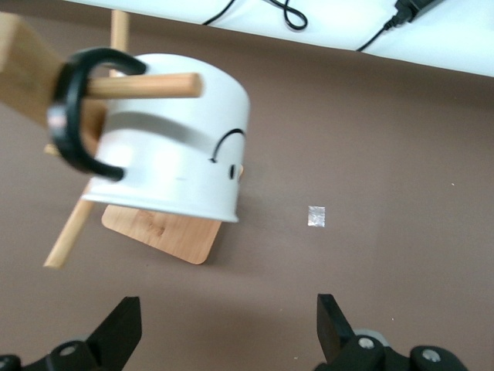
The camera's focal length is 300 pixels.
the small pale scrap lateral offset from jaws ... right 4.3 inches
the small pale scrap ahead of fingertips along the tool axis ... 10.9 inches
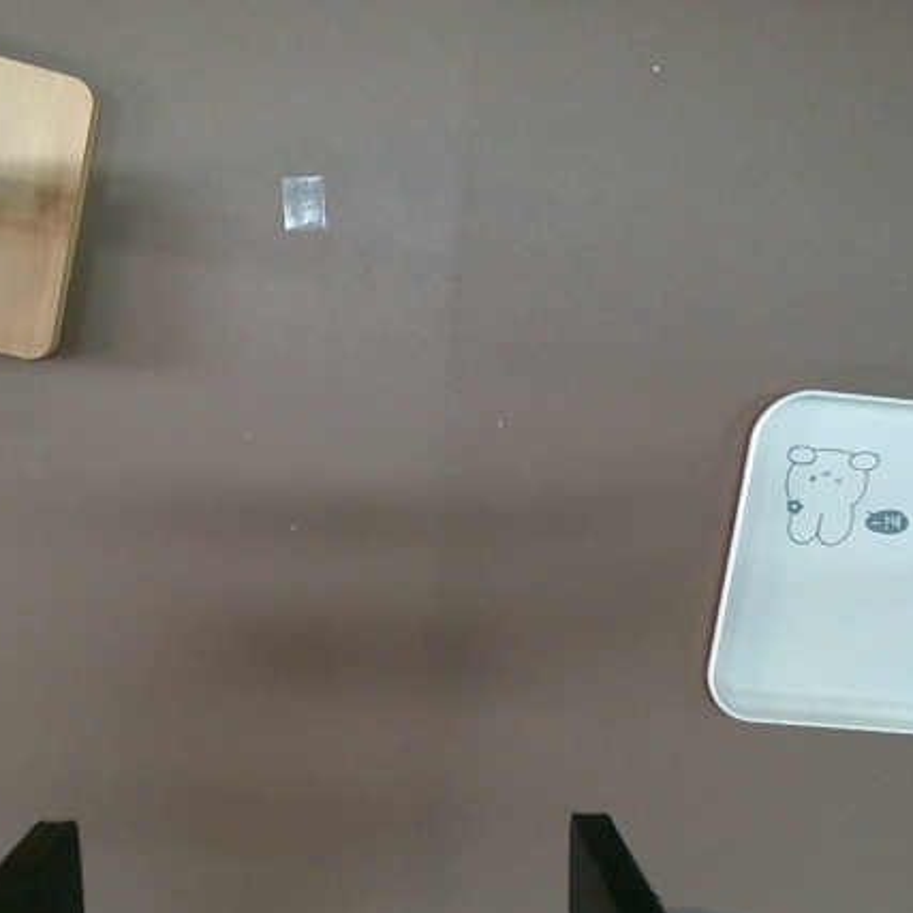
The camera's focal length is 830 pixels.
the small pale scrap lateral offset from jaws ... left 1.5 inches
the small pale scrap ahead of fingertips along the tool axis ... 13.3 inches
